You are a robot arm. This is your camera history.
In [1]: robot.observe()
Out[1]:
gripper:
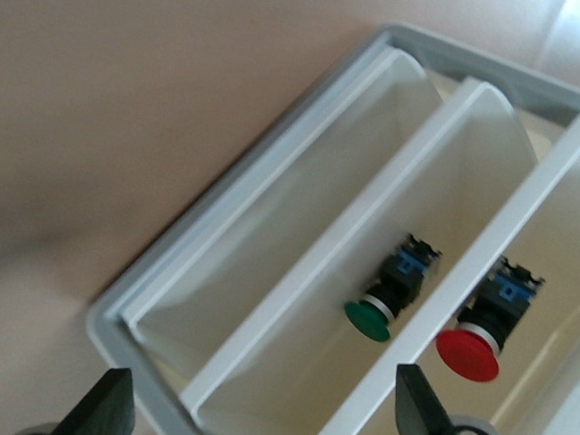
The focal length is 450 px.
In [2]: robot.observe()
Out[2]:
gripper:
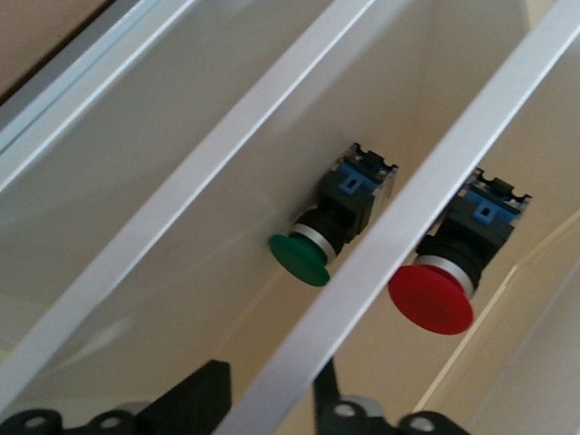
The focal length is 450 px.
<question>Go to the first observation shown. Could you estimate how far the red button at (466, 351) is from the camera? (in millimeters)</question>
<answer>283</answer>
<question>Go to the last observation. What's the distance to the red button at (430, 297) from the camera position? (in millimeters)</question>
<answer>208</answer>
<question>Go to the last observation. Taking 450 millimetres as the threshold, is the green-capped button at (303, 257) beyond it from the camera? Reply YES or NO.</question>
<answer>NO</answer>
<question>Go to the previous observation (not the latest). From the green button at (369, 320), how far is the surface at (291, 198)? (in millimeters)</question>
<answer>105</answer>
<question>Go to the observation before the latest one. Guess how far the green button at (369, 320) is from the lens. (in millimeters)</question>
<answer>319</answer>
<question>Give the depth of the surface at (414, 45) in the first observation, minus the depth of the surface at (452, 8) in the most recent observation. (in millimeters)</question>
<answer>83</answer>
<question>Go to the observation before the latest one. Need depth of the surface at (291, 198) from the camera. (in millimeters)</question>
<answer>294</answer>
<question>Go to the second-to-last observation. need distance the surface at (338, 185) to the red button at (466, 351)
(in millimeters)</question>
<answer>136</answer>
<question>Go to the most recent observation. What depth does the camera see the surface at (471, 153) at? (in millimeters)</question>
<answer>133</answer>
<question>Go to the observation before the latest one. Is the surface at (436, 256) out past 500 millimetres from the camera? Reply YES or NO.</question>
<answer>NO</answer>
